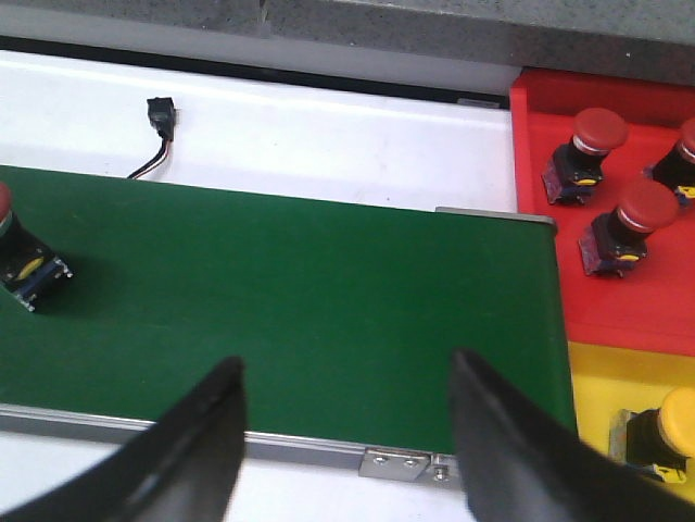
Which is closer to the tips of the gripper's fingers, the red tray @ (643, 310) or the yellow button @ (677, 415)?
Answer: The yellow button.
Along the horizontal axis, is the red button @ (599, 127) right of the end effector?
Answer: Yes.
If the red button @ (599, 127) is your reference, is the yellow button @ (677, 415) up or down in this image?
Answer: Down.
